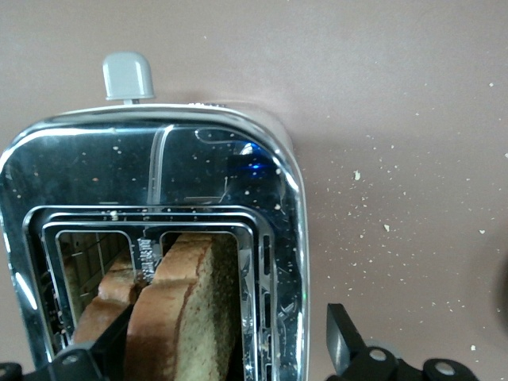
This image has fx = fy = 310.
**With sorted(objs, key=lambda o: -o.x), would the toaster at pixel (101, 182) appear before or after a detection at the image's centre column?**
After.

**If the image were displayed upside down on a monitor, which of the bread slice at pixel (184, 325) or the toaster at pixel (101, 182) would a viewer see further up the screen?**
The bread slice.

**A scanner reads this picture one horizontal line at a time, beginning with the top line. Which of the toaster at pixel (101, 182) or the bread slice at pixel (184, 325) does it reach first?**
The toaster.

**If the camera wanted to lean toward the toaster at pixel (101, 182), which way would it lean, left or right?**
Left.

